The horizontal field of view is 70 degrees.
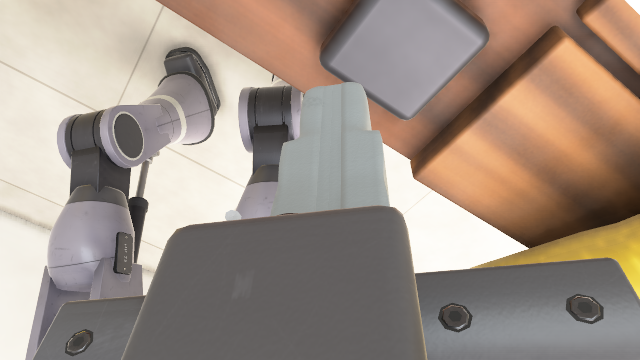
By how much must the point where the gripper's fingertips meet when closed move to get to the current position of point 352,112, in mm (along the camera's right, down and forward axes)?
(3, 1, -25)

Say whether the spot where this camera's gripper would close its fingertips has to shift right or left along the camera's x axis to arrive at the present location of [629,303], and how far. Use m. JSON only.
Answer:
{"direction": "right", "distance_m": 0.037}

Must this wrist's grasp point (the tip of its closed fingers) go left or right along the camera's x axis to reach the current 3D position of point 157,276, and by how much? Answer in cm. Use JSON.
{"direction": "left", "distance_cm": 2.6}

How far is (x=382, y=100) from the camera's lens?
0.925 feet

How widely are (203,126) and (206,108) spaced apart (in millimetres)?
46

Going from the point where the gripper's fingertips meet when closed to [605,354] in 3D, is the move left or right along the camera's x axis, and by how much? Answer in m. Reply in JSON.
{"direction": "right", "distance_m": 0.030}

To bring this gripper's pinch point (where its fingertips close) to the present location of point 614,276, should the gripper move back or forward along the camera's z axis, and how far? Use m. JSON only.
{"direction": "back", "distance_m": 0.090}

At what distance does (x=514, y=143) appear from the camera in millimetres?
304

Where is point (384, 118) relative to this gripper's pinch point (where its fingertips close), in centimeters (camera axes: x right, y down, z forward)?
(3.9, -2.3, 16.4)

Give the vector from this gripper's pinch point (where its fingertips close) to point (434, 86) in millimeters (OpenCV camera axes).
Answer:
(62, -35, 117)

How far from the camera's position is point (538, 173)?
0.320 meters

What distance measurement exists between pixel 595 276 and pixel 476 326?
20 millimetres

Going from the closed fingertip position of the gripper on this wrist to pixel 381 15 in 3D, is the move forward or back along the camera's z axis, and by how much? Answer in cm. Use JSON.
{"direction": "forward", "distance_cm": 9.1}

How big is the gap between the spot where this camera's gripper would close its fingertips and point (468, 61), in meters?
0.142

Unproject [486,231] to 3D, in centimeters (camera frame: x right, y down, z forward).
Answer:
(55.1, 17.1, 150.3)

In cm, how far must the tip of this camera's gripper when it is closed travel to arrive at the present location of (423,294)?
9.5

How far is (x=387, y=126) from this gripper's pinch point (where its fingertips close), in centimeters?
17.4

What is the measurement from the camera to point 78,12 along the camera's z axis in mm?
1084

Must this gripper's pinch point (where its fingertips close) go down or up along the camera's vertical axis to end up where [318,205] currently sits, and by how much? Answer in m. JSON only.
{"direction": "down", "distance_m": 0.027}

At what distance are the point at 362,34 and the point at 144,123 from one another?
2.241 feet
